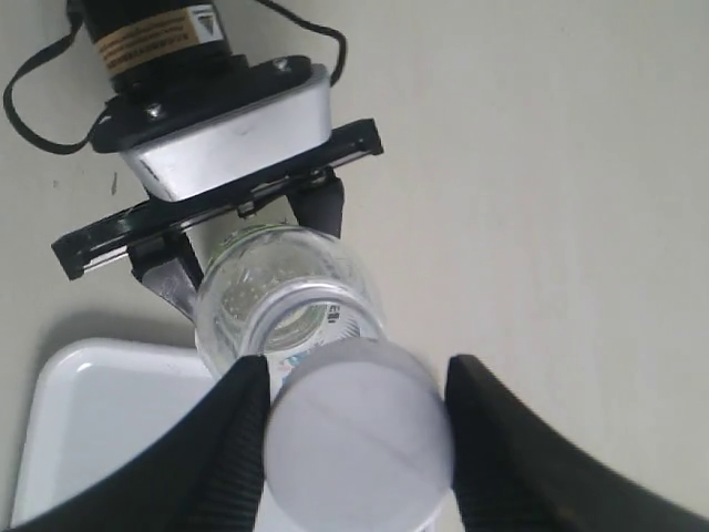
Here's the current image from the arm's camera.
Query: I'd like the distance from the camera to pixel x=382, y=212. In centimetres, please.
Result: 37.9 centimeters
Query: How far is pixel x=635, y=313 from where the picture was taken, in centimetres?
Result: 43.3 centimeters
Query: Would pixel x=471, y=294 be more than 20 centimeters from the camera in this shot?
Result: Yep
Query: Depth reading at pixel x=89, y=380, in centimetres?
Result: 33.2 centimeters
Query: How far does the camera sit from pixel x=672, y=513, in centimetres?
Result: 6.2 centimeters
